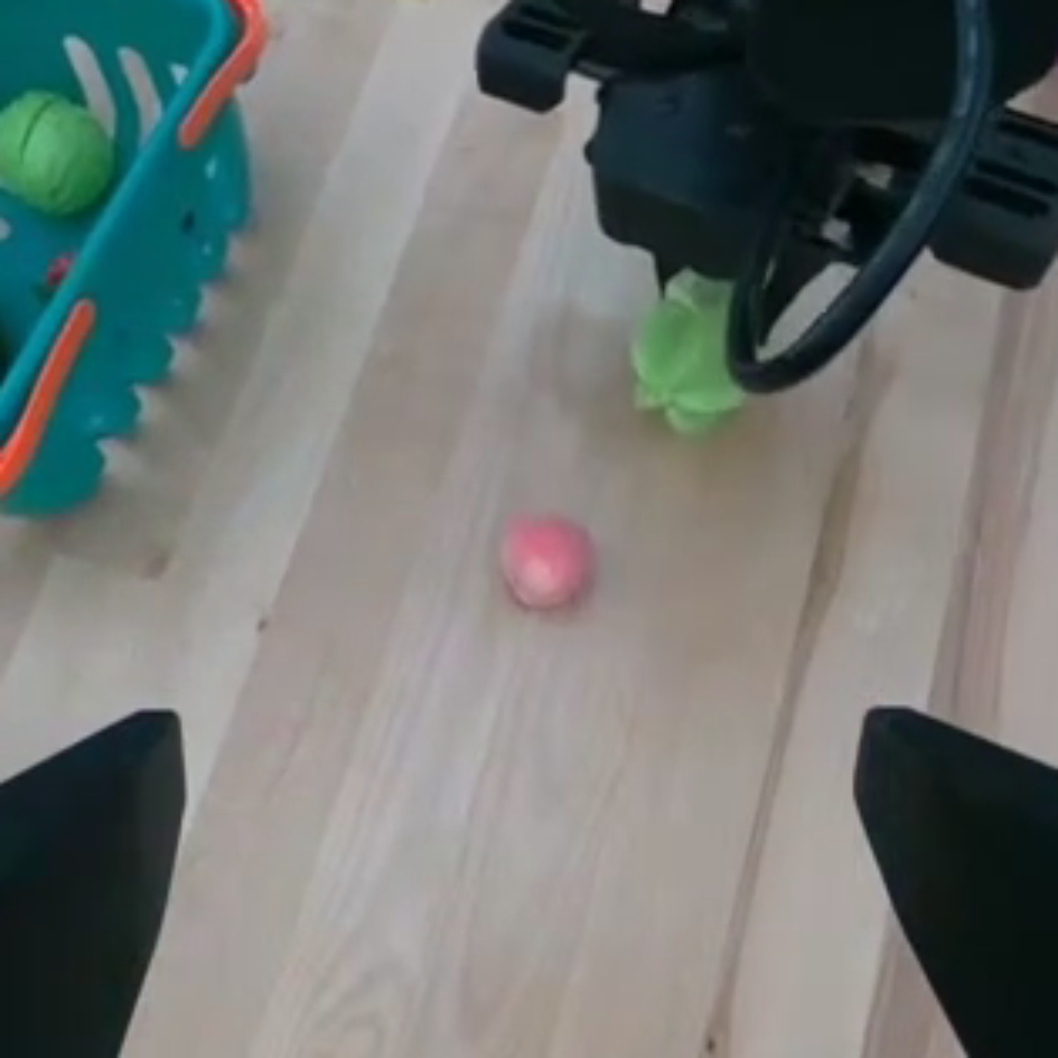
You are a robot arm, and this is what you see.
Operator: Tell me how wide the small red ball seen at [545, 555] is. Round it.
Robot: 0.03 m
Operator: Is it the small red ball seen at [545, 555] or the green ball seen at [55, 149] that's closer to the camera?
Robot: the small red ball
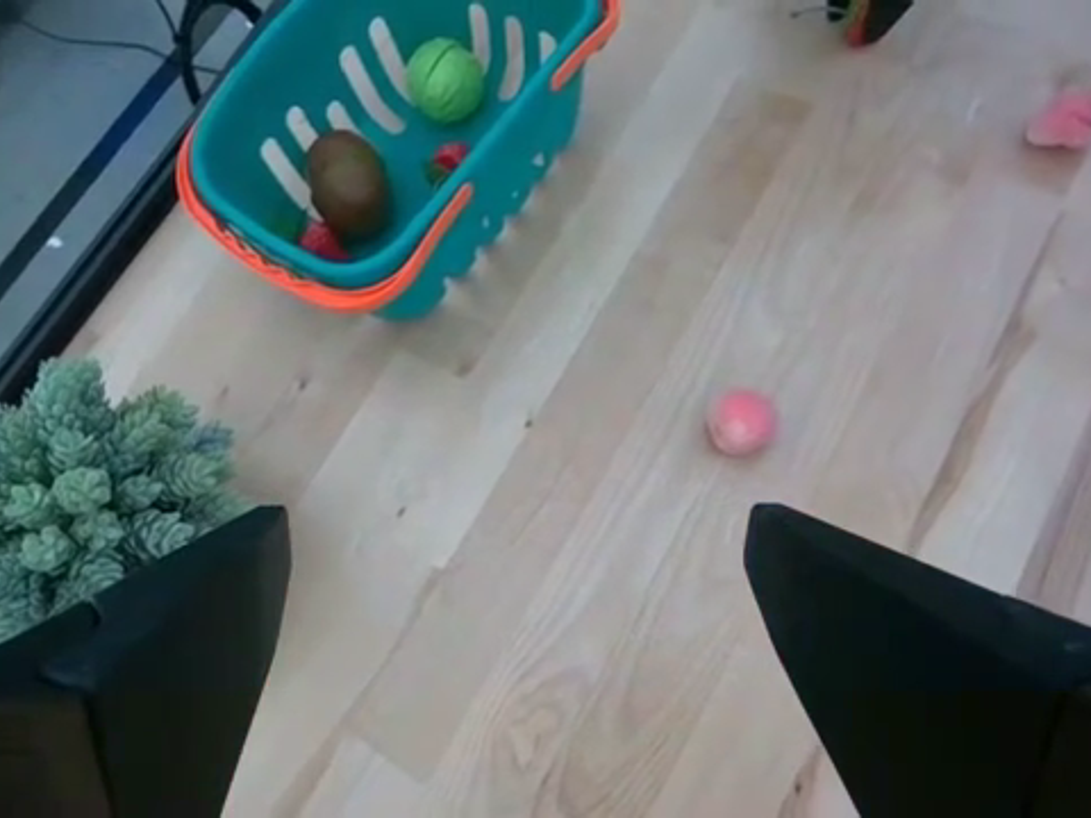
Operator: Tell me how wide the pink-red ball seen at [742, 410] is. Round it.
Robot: 0.03 m
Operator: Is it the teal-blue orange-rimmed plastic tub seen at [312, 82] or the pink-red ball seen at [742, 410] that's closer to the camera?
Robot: the pink-red ball
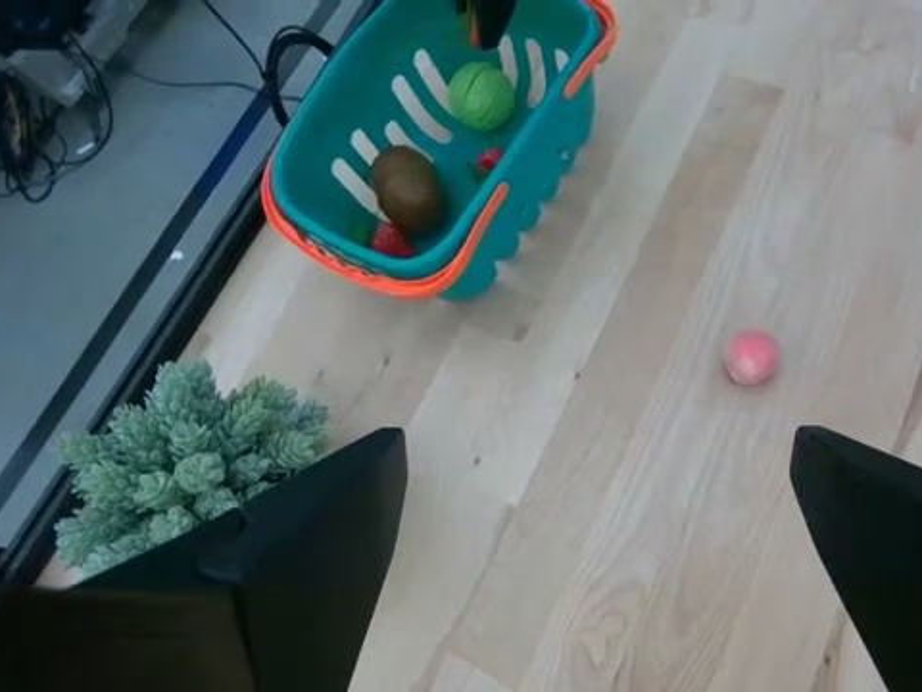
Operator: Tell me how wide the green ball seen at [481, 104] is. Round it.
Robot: 0.05 m
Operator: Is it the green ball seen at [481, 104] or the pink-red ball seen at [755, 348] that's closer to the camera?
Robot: the pink-red ball
